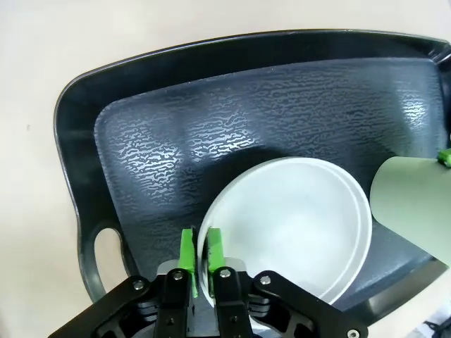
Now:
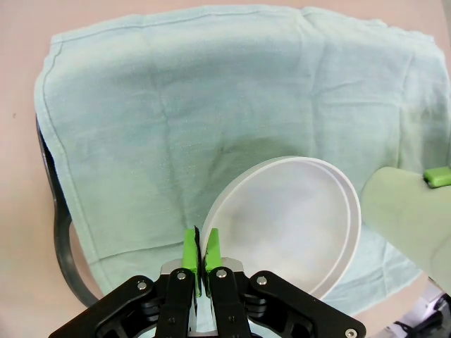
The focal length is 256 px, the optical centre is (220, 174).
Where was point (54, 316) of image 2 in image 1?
out of view
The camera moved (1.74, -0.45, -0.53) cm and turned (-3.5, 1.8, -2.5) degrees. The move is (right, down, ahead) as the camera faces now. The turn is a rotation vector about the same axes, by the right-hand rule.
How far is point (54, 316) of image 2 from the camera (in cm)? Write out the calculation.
In image 1: out of view, so can't triangulate
Depth ≈ 20.6 cm
